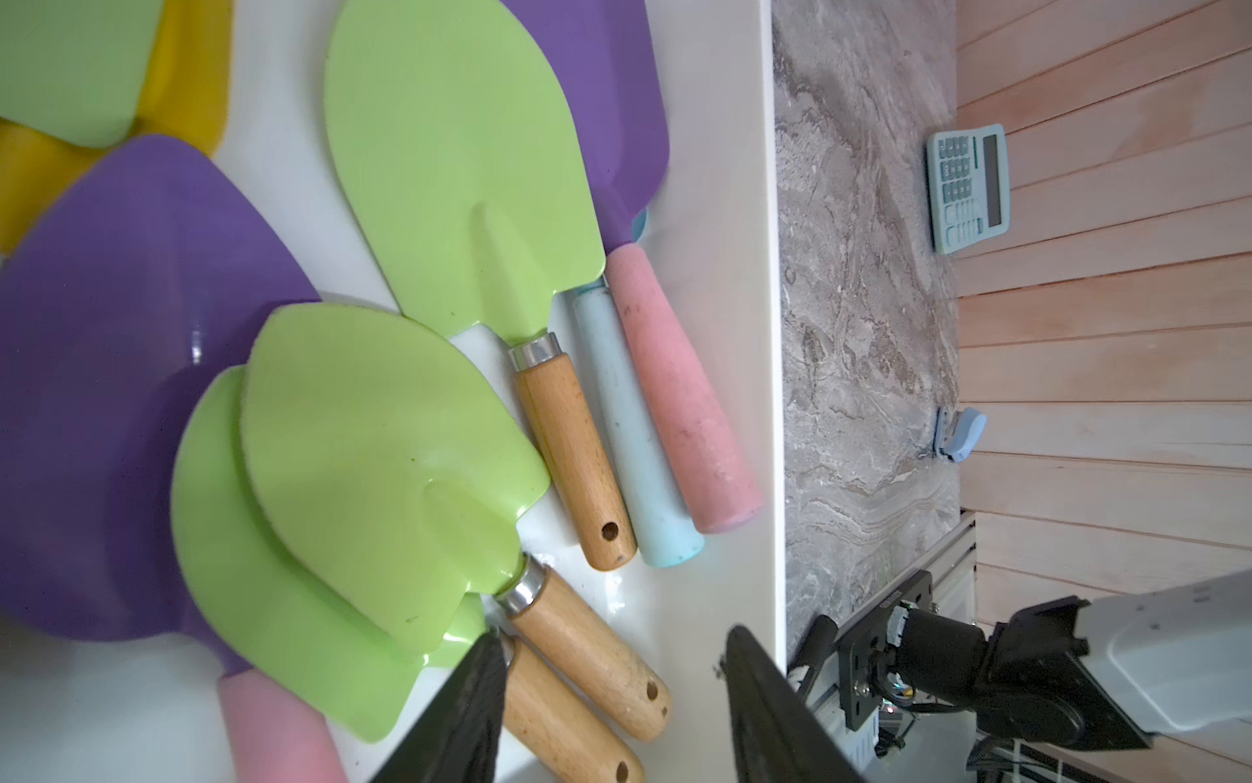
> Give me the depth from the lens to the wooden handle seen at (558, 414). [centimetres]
15.5 cm.
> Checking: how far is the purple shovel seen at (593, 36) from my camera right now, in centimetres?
16.4 cm.
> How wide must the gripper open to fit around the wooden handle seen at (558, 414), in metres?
0.021 m.
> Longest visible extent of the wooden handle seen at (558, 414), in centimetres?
7.7 cm.
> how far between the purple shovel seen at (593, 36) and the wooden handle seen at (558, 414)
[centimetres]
13.3 cm.
